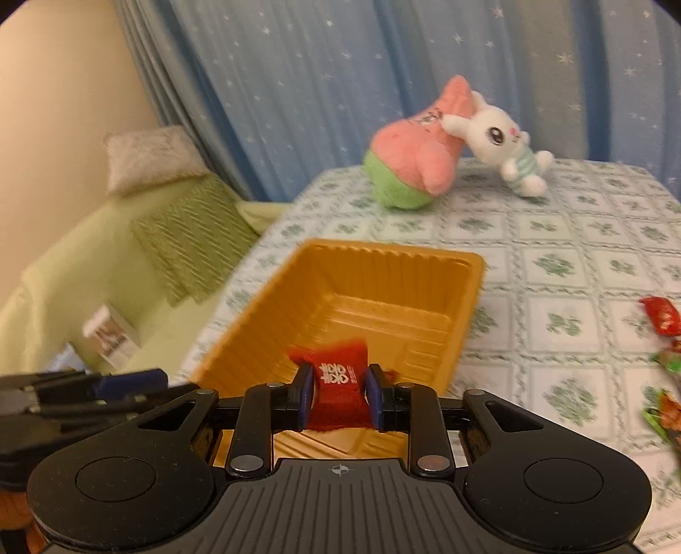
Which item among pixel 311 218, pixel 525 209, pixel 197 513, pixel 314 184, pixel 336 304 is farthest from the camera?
pixel 314 184

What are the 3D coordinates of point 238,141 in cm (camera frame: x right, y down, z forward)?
(-42.6, -64.8, 118.5)

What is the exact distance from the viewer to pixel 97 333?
86.2 cm

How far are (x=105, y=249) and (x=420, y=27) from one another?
4.065 ft

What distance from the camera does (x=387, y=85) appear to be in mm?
724

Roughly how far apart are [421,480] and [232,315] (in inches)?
15.75

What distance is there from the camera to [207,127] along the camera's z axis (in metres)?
1.113

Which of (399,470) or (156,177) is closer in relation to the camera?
(399,470)

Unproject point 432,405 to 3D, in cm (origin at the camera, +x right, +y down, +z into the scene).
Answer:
(2.6, 3.1, 8.3)

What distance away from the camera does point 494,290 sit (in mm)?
325

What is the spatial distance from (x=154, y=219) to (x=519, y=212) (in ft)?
3.782

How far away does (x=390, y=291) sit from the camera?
0.349 m

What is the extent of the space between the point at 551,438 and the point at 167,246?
120.5cm

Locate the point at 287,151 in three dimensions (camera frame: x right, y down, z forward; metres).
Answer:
(-0.194, -0.539, 1.098)

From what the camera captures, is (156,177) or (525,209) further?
(156,177)

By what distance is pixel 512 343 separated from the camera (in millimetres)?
273

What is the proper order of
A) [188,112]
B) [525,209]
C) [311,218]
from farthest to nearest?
[188,112] > [311,218] > [525,209]

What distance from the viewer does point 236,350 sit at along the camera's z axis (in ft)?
0.984

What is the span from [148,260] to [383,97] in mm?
1026

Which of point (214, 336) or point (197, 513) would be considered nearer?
point (197, 513)

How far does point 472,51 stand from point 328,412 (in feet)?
2.599

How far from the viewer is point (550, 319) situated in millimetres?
274

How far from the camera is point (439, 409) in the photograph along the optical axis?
0.262ft
